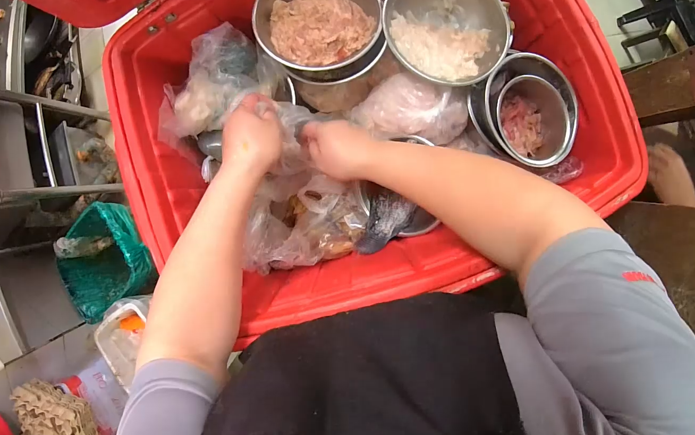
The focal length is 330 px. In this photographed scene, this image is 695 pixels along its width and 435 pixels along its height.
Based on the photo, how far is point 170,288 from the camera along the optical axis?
11.17 inches

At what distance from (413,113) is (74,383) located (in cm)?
115.0

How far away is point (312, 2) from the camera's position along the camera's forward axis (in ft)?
1.254

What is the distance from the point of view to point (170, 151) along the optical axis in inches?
15.48

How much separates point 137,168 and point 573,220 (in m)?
0.458

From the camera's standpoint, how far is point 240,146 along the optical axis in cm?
34.4

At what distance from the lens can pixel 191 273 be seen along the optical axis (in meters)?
0.291

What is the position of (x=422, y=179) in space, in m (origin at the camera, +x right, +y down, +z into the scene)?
(0.079, -0.040, 0.336)

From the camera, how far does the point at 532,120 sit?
433 mm

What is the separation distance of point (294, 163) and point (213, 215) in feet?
0.556

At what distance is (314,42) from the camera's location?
0.397 meters

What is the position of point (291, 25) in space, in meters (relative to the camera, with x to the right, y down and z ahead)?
(-0.073, -0.270, 0.396)

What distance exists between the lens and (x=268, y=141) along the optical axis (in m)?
0.365

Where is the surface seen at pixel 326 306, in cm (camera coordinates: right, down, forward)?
(-2.2, 9.7, 34.6)

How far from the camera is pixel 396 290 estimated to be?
1.123ft

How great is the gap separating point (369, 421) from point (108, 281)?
123.3 centimetres
